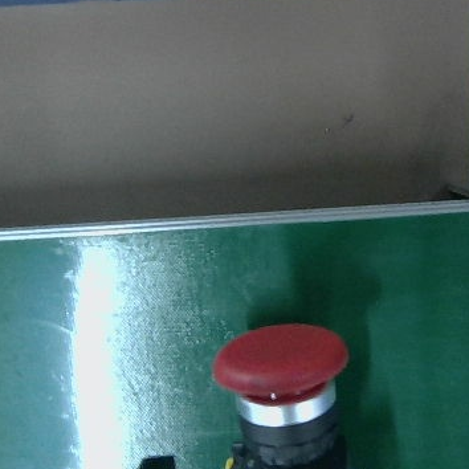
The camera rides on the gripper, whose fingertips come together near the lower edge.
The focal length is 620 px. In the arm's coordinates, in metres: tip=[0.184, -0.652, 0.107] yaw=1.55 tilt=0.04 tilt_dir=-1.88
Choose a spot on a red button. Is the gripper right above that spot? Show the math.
Red button: pixel (282, 363)
Going straight down, the gripper lands at: (356, 407)
Offset right in the image: about -0.020 m
Offset up in the image: about 0.024 m
Image right, in the arm's axes = (cos(yaw), sin(yaw)) = (cos(1.55), sin(1.55)) = (0.021, 1.000)
Image up, in the arm's axes = (-sin(yaw), cos(yaw)) = (-1.000, 0.021)
Move = offset right * image right + offset up * image up = -0.020 * (0.021, 1.000) + 0.024 * (-1.000, 0.021) = (-0.024, -0.019) m
Target = tip + move = (0.184, -0.652) + (-0.024, -0.019) = (0.160, -0.671) m
Distance to move = sqrt((-0.024)^2 + (-0.019)^2) = 0.031 m
Lined up (within 0.02 m)? 0.031 >= 0.02, so no
